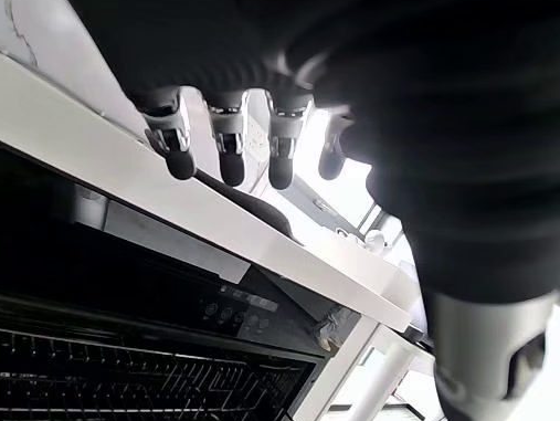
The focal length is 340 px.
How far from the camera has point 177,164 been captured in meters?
0.172

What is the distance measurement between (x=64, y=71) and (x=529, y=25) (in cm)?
26.6

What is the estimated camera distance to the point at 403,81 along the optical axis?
0.059 m

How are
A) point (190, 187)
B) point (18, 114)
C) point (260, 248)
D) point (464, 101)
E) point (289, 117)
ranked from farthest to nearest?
point (260, 248) → point (190, 187) → point (18, 114) → point (289, 117) → point (464, 101)

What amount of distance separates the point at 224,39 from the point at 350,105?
3.0 cm

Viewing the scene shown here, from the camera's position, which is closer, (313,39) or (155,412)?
(313,39)

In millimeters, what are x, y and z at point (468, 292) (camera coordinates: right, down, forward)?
(40, 17, 72)

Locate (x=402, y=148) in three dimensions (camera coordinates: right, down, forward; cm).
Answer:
(2.4, -1.2, 6.8)

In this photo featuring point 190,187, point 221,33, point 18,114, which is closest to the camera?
point 221,33

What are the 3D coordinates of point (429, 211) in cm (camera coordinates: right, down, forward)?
(3.0, 0.0, 6.8)

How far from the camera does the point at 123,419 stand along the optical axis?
1.438ft

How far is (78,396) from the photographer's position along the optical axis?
0.404m

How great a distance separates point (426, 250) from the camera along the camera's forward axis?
74 mm

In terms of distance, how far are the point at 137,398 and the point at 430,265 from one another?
0.508 m

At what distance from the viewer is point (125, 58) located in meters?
0.085

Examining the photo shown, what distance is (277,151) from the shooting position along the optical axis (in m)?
0.177

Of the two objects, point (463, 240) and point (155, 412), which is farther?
point (155, 412)

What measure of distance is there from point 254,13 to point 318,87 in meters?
0.018

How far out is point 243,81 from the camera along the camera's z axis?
8.9 centimetres

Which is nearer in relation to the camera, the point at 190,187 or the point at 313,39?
the point at 313,39

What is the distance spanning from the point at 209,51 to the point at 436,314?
81 mm

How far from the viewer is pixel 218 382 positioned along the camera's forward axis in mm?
545

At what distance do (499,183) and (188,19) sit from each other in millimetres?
67
